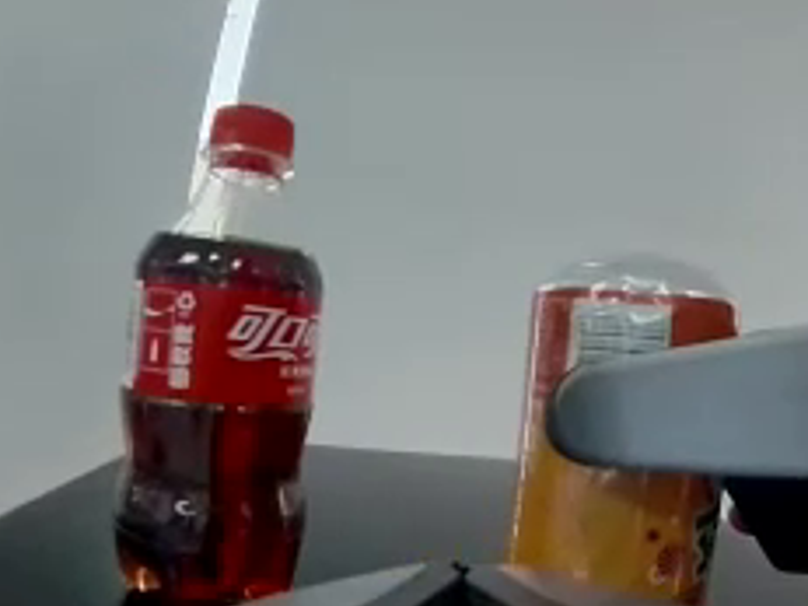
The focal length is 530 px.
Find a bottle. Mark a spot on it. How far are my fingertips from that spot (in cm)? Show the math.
Where the fingertips would meet: at (498, 557), depth ≈ 11.0 cm
Bottle: at (218, 404), depth ≈ 13.7 cm
Forward = object depth - fingertip depth = 13.7 - 11.0 = 2.7 cm
Right of the fingertips ≈ -7.5 cm
Down from the fingertips ≈ -2.9 cm
Total distance = √(forward² + right² + down²) = √(2.7² + (-7.5)² + (-2.9)²) = 8.5 cm
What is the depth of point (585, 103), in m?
0.711
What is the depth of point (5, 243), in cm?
58.6
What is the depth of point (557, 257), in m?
0.694
